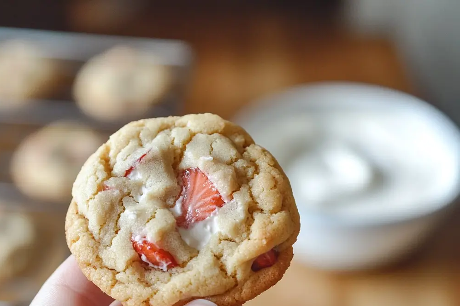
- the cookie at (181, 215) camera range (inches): 10.8
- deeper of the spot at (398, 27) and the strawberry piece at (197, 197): spot at (398, 27)
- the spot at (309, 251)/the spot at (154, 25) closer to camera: spot at (309, 251)
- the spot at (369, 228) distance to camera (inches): 15.7
